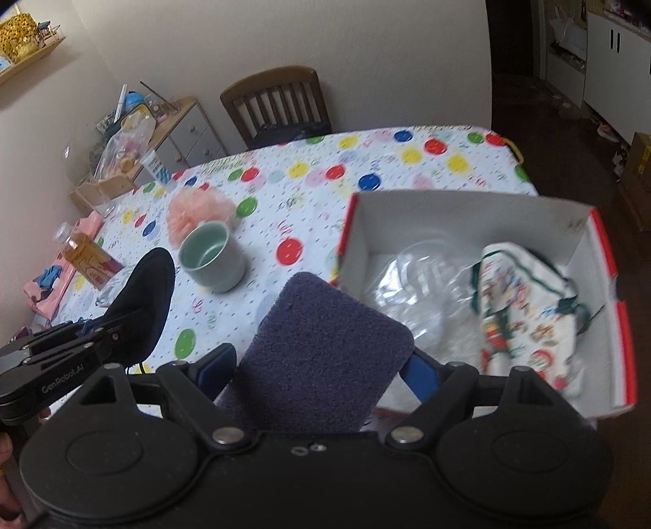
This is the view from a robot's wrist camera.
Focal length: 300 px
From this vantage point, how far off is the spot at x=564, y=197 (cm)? Approximately 118.8 cm
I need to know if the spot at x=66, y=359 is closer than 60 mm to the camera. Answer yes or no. No
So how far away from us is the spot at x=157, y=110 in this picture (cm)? Approximately 105.8 cm
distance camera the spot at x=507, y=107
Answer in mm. Approximately 1742 mm
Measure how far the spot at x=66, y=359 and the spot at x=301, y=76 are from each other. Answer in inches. Approximately 46.4 in
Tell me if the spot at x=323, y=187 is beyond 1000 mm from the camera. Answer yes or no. No
